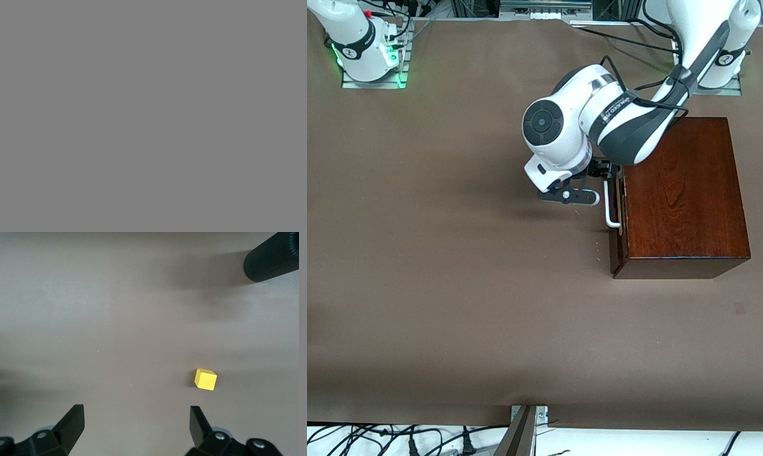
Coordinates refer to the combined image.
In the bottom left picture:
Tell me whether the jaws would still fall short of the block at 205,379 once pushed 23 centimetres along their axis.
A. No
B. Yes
B
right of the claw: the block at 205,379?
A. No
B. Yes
B
